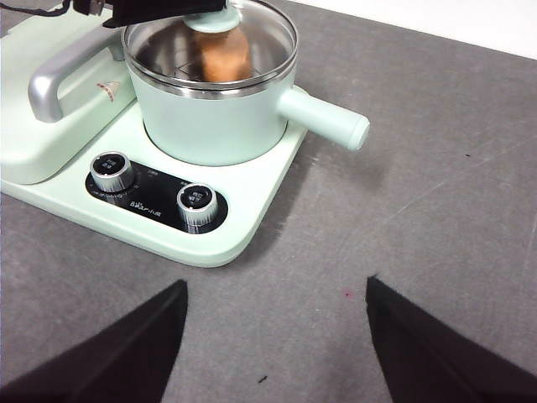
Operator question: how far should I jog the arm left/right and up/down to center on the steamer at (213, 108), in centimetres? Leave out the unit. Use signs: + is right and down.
[-5.1, -3.0]

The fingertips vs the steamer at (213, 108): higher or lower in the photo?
lower

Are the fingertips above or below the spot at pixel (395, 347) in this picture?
above

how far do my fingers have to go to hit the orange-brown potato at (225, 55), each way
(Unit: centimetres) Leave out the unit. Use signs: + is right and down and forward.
[-4.5, -7.0, 26.0]

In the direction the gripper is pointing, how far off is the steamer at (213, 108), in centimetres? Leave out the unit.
21.3

